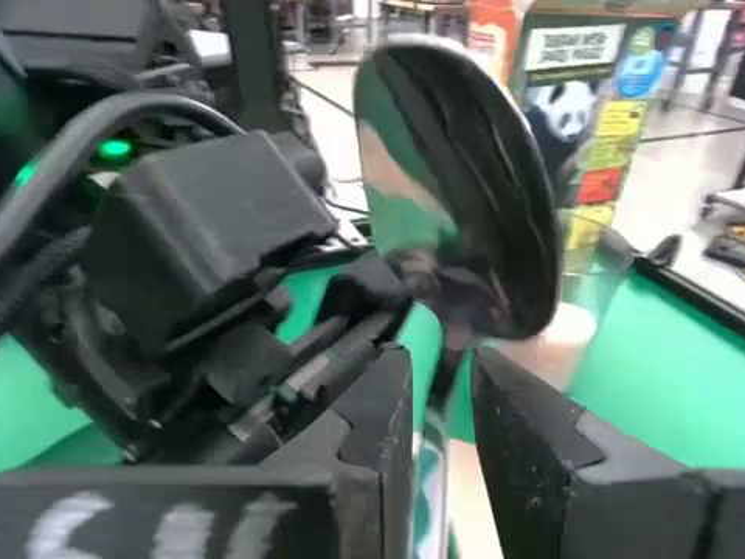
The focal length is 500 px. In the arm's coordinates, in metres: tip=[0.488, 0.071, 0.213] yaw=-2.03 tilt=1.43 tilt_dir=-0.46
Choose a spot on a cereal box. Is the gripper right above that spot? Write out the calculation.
Cereal box: pixel (593, 98)
Where the gripper would land: below the image
Gap right in the image ≈ 0.156 m
Gap up in the image ≈ 0.362 m
Image right, in the arm's axes = (cos(yaw), sin(yaw)) = (cos(-2.03), sin(-2.03)) = (-0.443, -0.896)
Image up, in the arm's axes = (-sin(yaw), cos(yaw)) = (0.896, -0.443)
Move = gap right * image right + gap up * image up = 0.156 * (-0.443, -0.896) + 0.362 * (0.896, -0.443) = (0.255, -0.300) m
New position = tip + move = (0.488, 0.071) + (0.255, -0.300) = (0.743, -0.229) m
Distance to move = sqrt(0.255^2 + (-0.300)^2) = 0.394 m
Lined up (within 0.02 m)? 0.394 >= 0.02, so no
